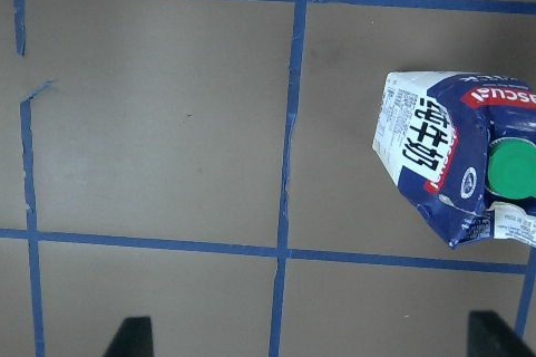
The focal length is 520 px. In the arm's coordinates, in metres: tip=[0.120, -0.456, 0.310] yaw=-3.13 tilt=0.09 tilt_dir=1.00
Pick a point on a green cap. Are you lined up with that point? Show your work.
Green cap: at (519, 174)
Spot straight below the gripper: (299, 138)
Gap right in the picture ≈ 0.113 m
Gap up in the picture ≈ 0.016 m, after correcting for the viewing angle (in raw pixels, the point is below the landing spot)
Picture right, in the arm's axes = (cos(yaw), sin(yaw)) = (cos(-3.13), sin(-3.13)) = (-1.000, -0.012)
Picture up, in the arm's axes = (-sin(yaw), cos(yaw)) = (0.012, -1.000)
Move = gap right * picture right + gap up * picture up = 0.113 * (-1.000, -0.012) + 0.016 * (0.012, -1.000) = (-0.113, -0.017) m
Target = tip + move = (0.120, -0.456) + (-0.113, -0.017) = (0.007, -0.473) m
Distance to move = sqrt((-0.113)^2 + (-0.017)^2) = 0.114 m
Lined up (within 0.02 m)? 0.114 >= 0.02, so no
